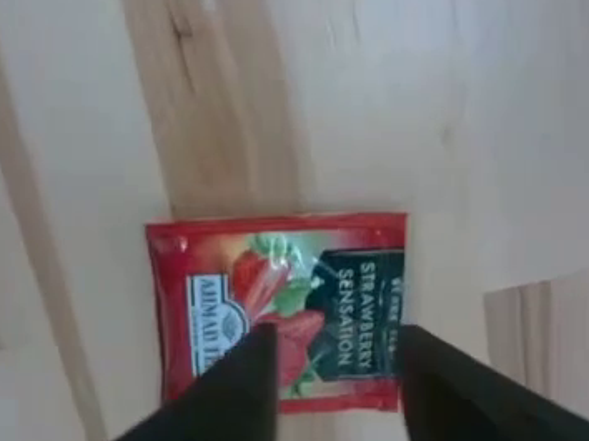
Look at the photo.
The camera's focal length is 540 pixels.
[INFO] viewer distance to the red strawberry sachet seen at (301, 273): 16 cm
